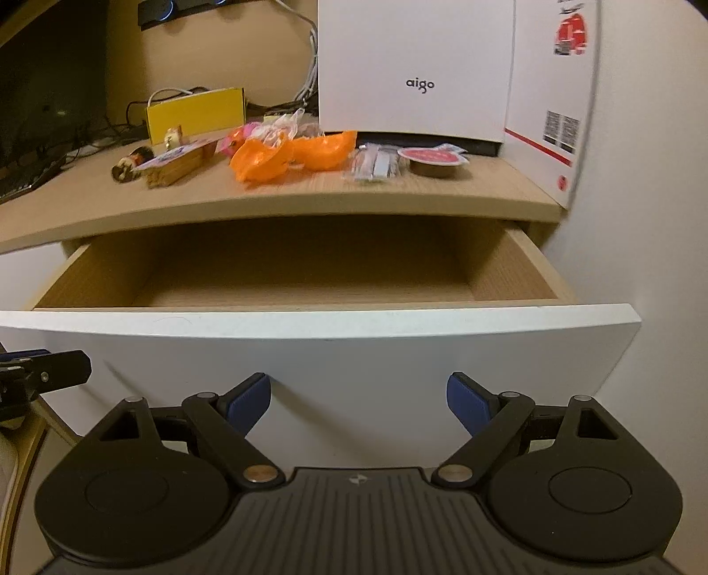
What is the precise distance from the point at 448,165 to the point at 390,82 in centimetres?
12.8

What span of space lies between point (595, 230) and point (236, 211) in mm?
262

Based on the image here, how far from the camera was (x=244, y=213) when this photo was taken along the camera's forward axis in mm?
225

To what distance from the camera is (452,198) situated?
8.81 inches

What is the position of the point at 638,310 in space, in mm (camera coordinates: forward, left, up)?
(148, -171, -7)

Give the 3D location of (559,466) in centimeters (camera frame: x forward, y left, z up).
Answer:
(5.2, -4.1, -3.5)

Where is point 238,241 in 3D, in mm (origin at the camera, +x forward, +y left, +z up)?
(402, 157, 74)

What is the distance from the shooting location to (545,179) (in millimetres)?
240

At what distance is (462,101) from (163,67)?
72.3 cm

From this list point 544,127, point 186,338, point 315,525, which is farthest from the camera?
point 544,127

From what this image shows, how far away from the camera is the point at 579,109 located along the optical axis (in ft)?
0.57

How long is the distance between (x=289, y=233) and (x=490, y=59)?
1.063 ft

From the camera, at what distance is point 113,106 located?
57.2 centimetres

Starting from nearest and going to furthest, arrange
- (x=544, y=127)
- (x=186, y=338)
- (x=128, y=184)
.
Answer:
(x=186, y=338), (x=544, y=127), (x=128, y=184)

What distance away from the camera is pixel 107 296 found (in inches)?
10.61

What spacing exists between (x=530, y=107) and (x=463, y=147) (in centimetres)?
9.6

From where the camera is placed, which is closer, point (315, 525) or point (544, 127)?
point (315, 525)

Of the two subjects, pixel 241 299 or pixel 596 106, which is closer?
pixel 596 106

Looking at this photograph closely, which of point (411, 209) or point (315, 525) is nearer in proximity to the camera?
point (315, 525)

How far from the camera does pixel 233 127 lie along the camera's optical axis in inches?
20.52

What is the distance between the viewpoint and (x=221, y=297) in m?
0.32

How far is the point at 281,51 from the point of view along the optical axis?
563 millimetres

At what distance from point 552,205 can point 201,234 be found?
1.391ft
